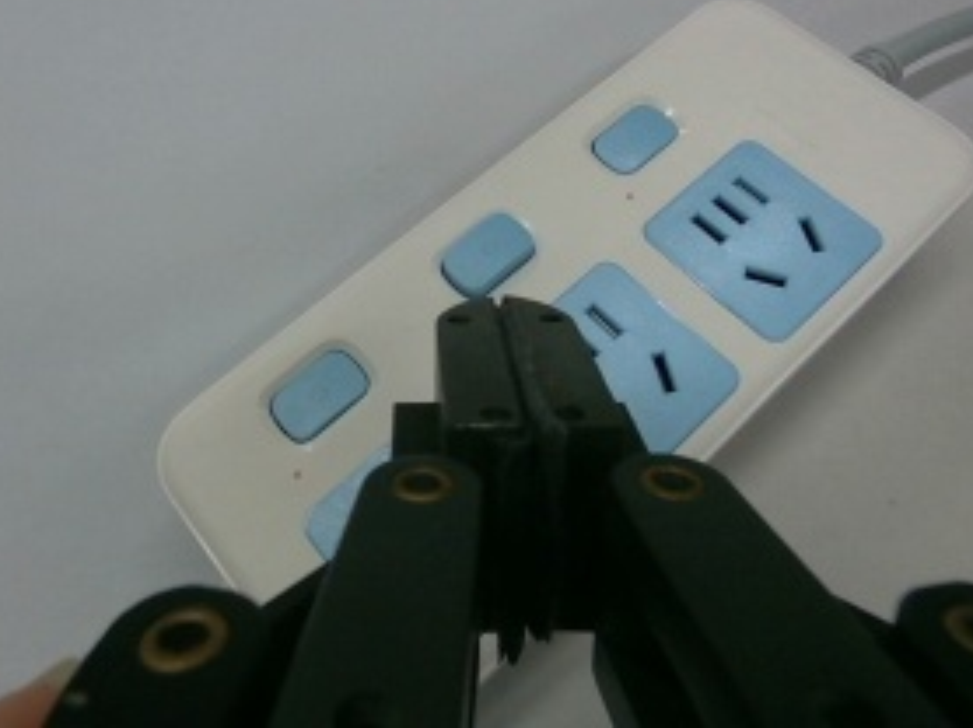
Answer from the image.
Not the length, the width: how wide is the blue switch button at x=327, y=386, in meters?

0.012m

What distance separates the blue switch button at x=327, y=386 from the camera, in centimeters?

14.1cm

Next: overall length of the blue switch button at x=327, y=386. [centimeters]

1.8cm

